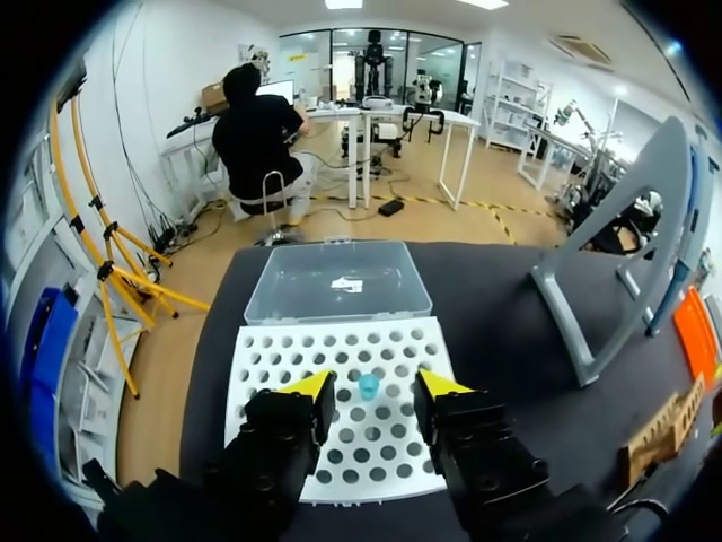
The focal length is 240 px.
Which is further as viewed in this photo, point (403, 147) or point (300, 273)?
point (403, 147)

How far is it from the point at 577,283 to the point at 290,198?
4.122 ft

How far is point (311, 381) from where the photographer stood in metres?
0.105

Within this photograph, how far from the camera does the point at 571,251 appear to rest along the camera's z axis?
0.203 metres

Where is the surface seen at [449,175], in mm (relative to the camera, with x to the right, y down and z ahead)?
(806, -1130, 2255)

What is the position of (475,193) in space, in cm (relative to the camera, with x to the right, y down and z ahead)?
(97.9, -85.4, 203.2)

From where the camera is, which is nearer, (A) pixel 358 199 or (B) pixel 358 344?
(B) pixel 358 344

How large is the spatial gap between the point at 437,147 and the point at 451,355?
3520 mm

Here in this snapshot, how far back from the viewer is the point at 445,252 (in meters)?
0.289

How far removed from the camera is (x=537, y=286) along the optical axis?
0.848ft

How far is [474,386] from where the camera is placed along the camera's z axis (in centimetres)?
18.0

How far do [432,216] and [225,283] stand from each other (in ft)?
5.476

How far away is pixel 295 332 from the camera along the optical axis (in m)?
0.138

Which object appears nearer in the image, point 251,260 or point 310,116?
point 251,260

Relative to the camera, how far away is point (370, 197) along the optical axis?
1871 millimetres

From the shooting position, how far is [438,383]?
0.322 ft

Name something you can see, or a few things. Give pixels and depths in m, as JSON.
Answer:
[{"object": "tip box", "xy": [271, 374], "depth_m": 0.119}]

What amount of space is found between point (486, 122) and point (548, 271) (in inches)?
178.36
